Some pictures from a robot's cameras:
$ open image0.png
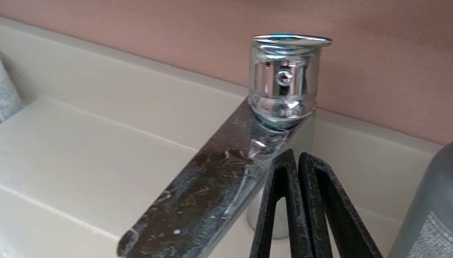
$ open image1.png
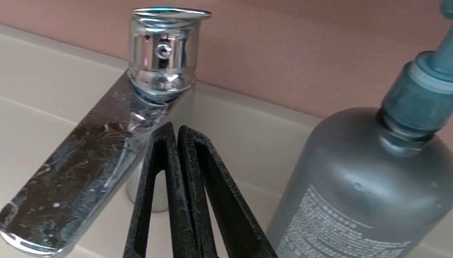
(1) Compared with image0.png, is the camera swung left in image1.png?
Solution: No
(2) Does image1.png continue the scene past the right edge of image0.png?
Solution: Yes
